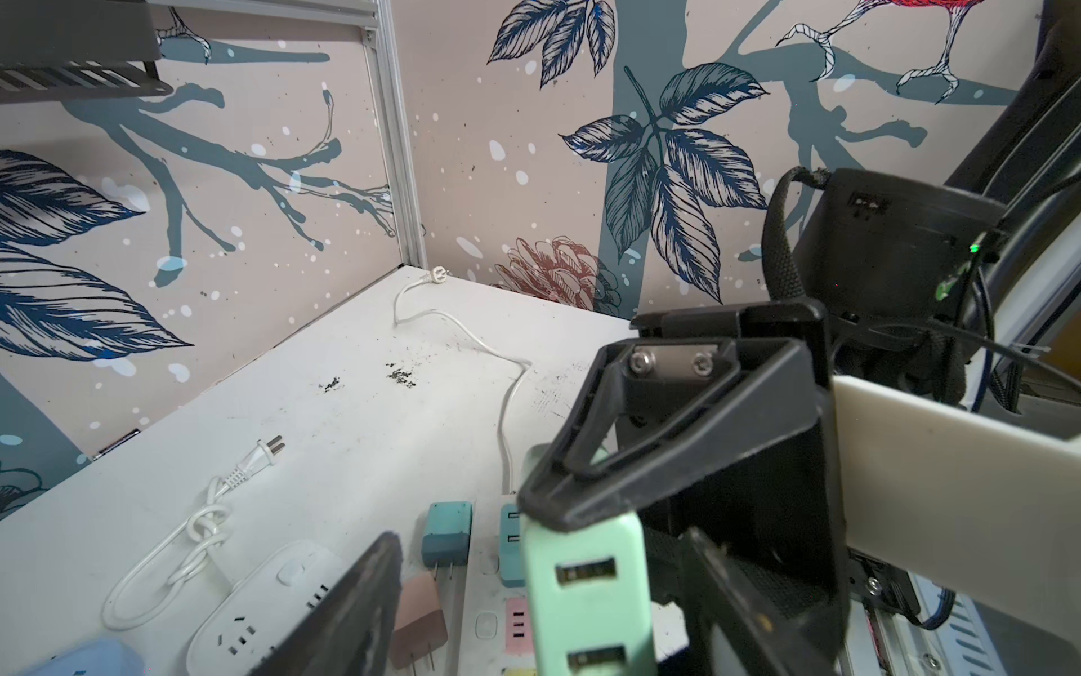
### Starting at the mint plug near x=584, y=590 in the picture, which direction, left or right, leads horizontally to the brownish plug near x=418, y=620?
Left

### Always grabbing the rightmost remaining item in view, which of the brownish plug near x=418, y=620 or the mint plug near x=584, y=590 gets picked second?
The brownish plug

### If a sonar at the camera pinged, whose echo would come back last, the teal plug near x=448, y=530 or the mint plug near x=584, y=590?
The teal plug

